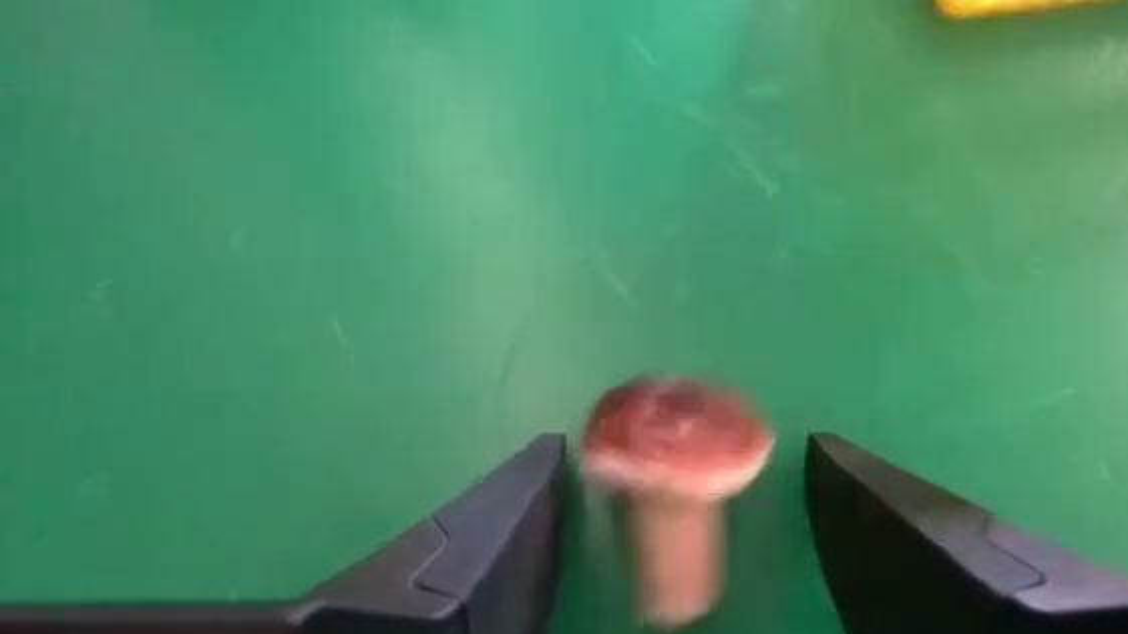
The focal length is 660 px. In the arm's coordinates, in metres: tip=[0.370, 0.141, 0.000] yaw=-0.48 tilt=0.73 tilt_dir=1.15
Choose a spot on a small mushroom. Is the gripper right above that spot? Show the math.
Small mushroom: at (674, 484)
Where the gripper would land: (702, 473)
Error right in the image ≈ -0.005 m
Error up in the image ≈ -0.004 m
Image right, in the arm's axes = (cos(yaw), sin(yaw)) = (cos(-0.48), sin(-0.48)) = (0.887, -0.462)
Image up, in the arm's axes = (-sin(yaw), cos(yaw)) = (0.462, 0.887)
Move = error right * image right + error up * image up = -0.005 * (0.887, -0.462) + (-0.004) * (0.462, 0.887) = (-0.006, -0.001) m
New position = tip + move = (0.370, 0.141) + (-0.006, -0.001) = (0.364, 0.140) m
Length of the move = sqrt((-0.006)^2 + (-0.001)^2) = 0.006 m
Lined up (within 0.02 m)? 0.006 < 0.02, so yes
